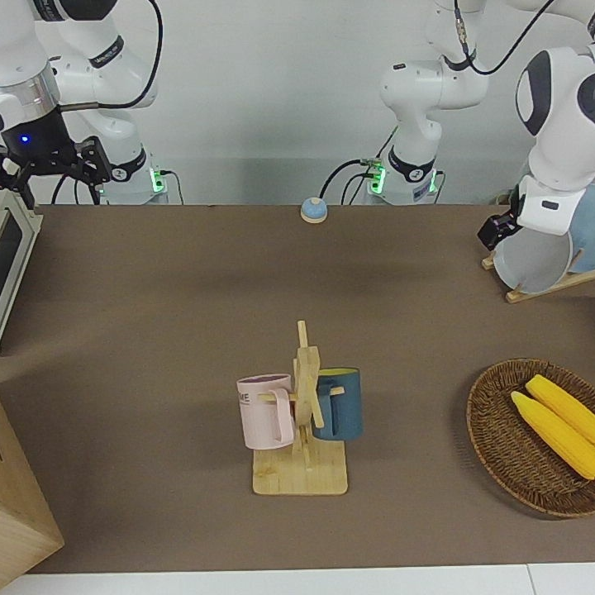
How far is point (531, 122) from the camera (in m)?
0.671
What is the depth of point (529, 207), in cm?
70.3
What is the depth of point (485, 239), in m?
0.845
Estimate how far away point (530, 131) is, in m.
0.681
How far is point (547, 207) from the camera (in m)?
0.697
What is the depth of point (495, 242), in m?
0.850
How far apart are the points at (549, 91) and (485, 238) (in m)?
0.263
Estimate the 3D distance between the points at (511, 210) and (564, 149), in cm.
17.9
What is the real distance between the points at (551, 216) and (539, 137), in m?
0.108
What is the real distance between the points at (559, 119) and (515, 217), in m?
0.204
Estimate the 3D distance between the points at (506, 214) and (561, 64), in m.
0.236
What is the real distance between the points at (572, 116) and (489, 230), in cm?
25.0
